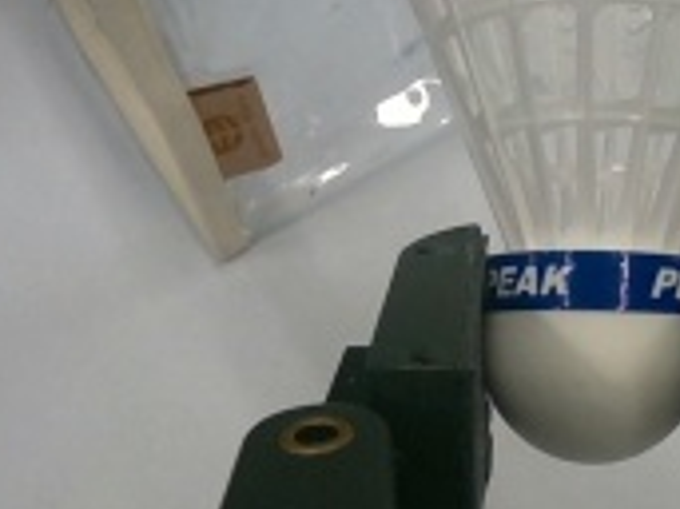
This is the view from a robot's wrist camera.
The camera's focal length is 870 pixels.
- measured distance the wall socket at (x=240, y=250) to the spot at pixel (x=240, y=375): not in this picture
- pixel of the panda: panda not visible
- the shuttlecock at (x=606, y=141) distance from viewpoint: 8.8 centimeters
